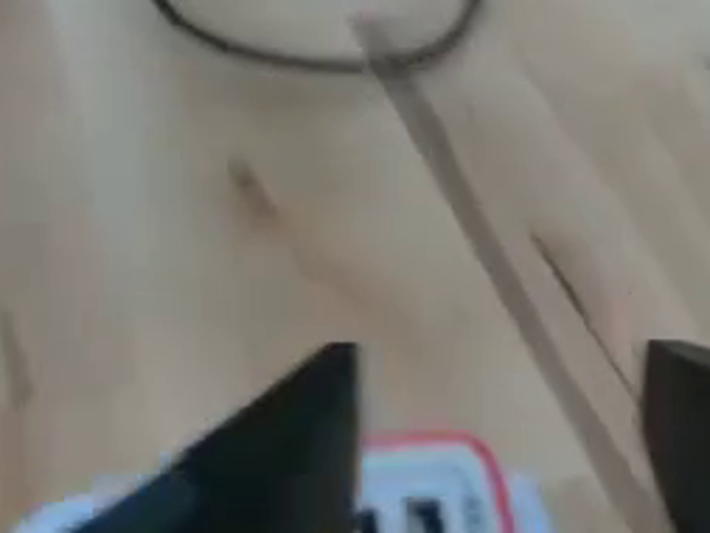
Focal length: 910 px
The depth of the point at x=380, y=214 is 25 centimetres.
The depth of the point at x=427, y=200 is 25 centimetres.
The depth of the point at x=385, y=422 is 22 centimetres.
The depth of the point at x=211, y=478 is 7 centimetres.
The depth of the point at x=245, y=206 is 25 centimetres.
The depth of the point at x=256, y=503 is 7 centimetres.
